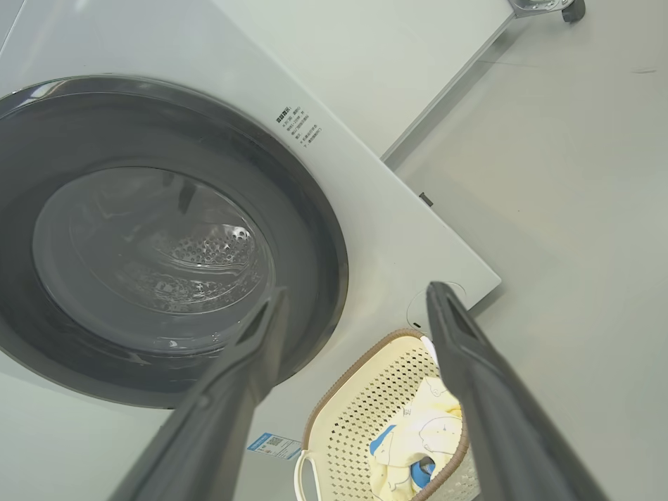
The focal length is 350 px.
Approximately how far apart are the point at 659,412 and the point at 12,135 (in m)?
0.715

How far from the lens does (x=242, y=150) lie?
363mm

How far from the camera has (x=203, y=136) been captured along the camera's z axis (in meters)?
0.355

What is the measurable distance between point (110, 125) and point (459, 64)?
3.211 feet

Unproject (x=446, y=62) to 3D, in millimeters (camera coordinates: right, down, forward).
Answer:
(328, -547, 992)

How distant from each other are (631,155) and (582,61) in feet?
1.152

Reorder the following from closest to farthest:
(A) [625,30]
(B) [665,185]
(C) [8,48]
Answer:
(C) [8,48] < (B) [665,185] < (A) [625,30]

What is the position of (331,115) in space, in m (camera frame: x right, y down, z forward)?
(-0.003, -0.152, 0.396)

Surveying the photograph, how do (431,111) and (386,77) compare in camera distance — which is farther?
(431,111)

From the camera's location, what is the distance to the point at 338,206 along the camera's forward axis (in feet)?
1.486

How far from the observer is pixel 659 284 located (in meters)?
0.411

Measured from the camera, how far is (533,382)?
47.3 cm

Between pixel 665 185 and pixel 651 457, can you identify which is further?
pixel 665 185

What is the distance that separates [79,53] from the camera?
13.06 inches

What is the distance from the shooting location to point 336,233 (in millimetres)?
425

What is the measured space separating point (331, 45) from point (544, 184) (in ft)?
2.123

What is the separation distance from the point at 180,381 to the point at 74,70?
1.374 ft

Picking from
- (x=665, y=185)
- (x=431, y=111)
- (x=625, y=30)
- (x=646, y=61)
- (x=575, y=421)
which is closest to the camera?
(x=575, y=421)

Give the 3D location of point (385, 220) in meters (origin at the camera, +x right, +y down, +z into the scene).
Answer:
(0.071, -0.041, 0.476)

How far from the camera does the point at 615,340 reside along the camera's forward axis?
41.9 cm

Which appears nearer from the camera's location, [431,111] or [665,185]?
[665,185]

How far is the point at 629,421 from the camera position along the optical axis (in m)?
0.368

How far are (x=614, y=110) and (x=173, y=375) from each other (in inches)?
34.93
